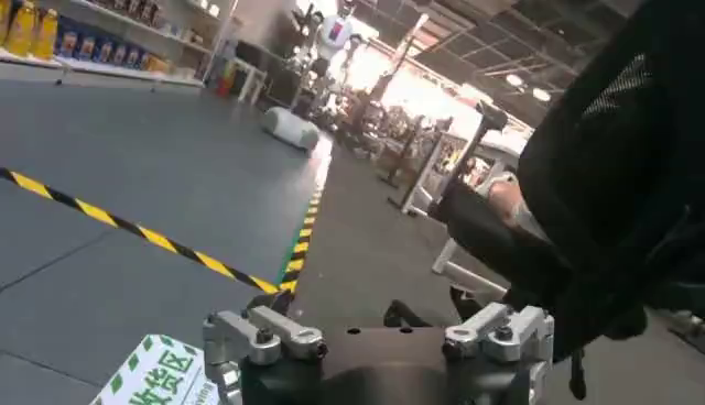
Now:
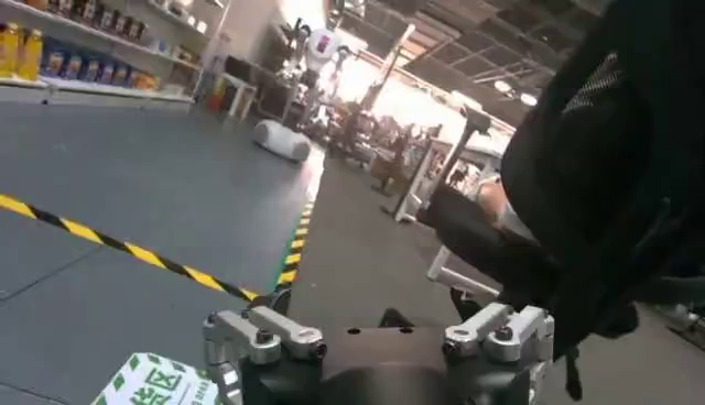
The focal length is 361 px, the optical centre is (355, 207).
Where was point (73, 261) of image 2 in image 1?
[88, 242]
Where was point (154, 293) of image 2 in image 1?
[166, 276]
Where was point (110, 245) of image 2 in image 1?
[124, 228]
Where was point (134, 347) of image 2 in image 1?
[147, 328]
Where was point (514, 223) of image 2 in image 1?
[529, 223]
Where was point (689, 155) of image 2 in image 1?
out of view
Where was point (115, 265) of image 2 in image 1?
[128, 248]
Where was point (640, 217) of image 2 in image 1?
[657, 221]
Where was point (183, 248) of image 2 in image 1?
[194, 233]
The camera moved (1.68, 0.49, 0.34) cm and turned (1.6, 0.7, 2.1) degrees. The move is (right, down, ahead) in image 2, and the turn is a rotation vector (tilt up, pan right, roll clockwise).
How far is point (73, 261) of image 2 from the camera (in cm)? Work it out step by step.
Match in image 1: (88, 242)
Lens distortion: small
With the camera's turn undone = (88, 242) rotated by (-1.6, -0.7, -2.1) degrees = (82, 263)
Shift in x = 82 − 73 = 9 px, too small to triangulate
Depth by eye ≈ 79.5 cm
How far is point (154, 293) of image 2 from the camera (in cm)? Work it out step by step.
Match in image 1: (166, 276)
Lens distortion: small
With the camera's turn undone = (166, 276) rotated by (-1.6, -0.7, -2.1) degrees = (162, 294)
Shift in x = 162 − 154 = 8 px, too small to triangulate
Depth by eye ≈ 81.9 cm
